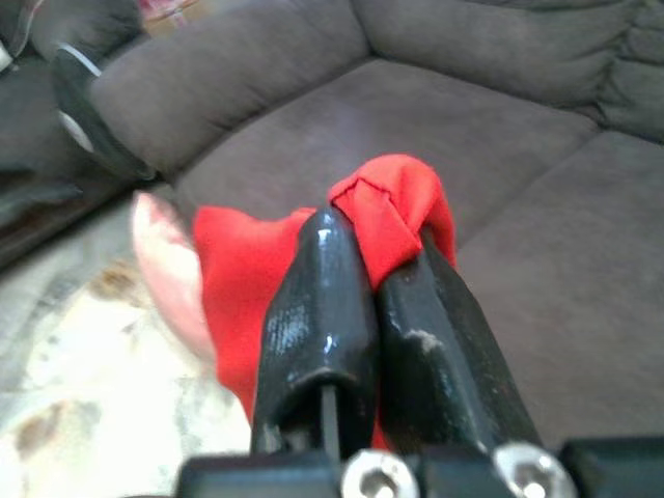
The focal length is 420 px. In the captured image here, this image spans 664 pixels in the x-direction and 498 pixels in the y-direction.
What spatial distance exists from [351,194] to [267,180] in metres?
0.580

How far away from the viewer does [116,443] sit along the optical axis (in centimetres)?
85.7

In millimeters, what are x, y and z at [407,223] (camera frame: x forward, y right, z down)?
(67, 12, -3)

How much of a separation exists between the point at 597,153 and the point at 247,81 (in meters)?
0.588

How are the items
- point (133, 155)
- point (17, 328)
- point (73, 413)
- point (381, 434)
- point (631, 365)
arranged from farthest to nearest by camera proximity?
1. point (17, 328)
2. point (73, 413)
3. point (133, 155)
4. point (631, 365)
5. point (381, 434)

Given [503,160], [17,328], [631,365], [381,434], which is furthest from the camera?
[17,328]

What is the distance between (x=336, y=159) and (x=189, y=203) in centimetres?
29.6

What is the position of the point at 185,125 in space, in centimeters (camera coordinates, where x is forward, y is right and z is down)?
(75.2, -26.3, -21.1)

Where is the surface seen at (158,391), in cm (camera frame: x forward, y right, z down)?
(92.0, -38.3, 33.3)

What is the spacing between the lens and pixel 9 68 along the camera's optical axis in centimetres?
110.5

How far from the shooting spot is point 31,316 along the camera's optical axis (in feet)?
3.659

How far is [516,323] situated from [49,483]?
0.942 m

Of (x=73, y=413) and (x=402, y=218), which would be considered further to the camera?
(x=73, y=413)

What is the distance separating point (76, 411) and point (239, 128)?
718 mm

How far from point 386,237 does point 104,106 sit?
2.826 ft

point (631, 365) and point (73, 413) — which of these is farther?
point (73, 413)

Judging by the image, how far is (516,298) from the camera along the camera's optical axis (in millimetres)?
425

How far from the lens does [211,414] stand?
0.866 m

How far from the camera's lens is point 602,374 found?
0.357 metres

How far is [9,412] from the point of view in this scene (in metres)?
0.941

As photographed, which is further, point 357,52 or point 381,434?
point 357,52

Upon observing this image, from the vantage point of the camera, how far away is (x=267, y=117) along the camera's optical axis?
0.779 m

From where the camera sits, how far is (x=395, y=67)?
0.799 m
